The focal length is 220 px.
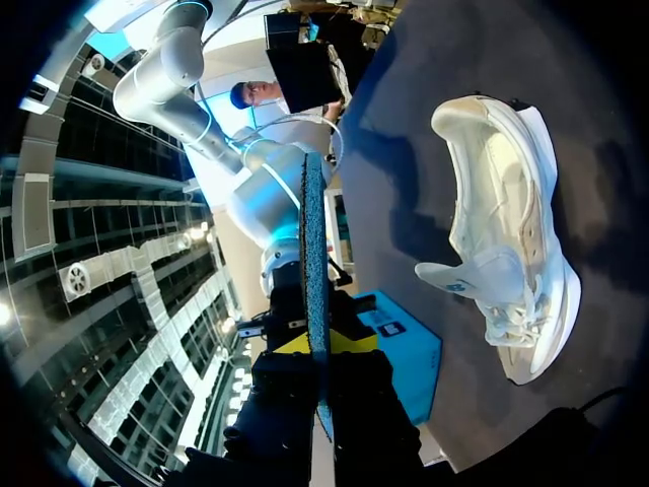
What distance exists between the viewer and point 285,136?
74.31 inches

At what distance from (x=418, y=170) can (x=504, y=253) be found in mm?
319

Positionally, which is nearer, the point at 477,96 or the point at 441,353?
the point at 477,96

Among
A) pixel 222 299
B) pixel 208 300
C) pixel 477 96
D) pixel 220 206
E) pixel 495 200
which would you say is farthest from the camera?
pixel 222 299

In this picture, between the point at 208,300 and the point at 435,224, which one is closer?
the point at 435,224

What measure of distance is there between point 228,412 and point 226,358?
187.3 centimetres

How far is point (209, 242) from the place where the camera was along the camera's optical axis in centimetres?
622.4

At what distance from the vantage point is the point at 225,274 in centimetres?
642.8

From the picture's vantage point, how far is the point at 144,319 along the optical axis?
300.7cm

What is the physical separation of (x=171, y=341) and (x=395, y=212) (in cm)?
488.3

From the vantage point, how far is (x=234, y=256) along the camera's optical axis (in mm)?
2341

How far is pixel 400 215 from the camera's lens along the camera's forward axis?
471 millimetres

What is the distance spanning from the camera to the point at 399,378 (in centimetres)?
35.2

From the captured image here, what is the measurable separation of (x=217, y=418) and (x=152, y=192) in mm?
5833

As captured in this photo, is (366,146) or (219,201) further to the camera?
(219,201)

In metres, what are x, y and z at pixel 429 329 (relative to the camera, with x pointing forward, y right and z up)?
(0.406, 0.234, -0.178)

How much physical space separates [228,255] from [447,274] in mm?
2511

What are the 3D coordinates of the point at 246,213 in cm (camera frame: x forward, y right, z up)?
(31.0, -11.6, 5.3)

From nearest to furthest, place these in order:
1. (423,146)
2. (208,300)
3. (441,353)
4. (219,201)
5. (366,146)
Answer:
(423,146) < (441,353) < (366,146) < (219,201) < (208,300)

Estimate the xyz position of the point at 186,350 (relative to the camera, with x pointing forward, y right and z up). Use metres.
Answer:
(3.871, -3.216, -2.406)

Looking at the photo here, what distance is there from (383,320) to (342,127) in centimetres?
69.4

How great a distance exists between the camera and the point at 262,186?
1.008 ft

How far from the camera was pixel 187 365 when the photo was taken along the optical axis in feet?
11.86
